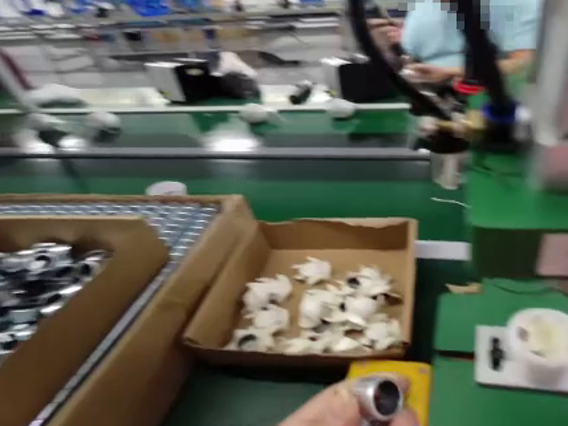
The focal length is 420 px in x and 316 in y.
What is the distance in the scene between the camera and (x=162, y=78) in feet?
4.384

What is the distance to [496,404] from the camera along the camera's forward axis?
308 mm

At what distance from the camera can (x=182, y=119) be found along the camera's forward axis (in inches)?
54.18

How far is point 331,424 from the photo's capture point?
193mm

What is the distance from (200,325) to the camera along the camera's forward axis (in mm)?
450

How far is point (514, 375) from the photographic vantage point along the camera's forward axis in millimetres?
304

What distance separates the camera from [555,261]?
13.3cm

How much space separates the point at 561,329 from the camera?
282 mm

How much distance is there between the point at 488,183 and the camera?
14.6cm
